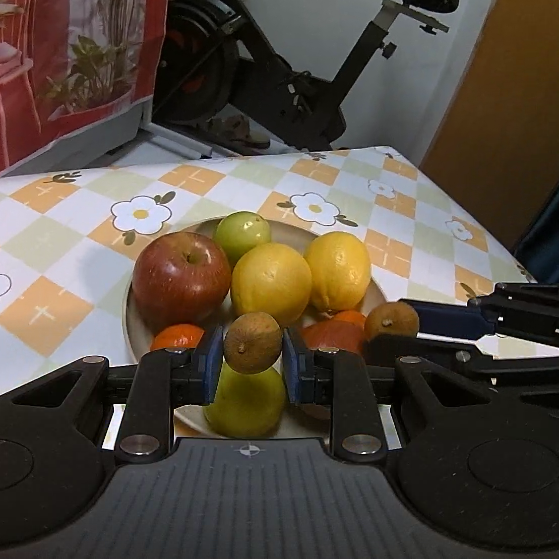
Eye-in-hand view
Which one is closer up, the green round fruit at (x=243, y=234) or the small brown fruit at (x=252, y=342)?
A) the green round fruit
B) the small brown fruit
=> B)
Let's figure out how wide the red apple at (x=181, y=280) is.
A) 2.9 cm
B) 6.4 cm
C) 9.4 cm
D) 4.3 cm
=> B)
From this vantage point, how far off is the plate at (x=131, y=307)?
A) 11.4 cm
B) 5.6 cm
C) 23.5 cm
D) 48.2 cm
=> C)
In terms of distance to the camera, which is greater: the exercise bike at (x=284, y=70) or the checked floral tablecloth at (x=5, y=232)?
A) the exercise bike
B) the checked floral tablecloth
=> A)
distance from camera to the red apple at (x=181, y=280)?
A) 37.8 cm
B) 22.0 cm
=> B)
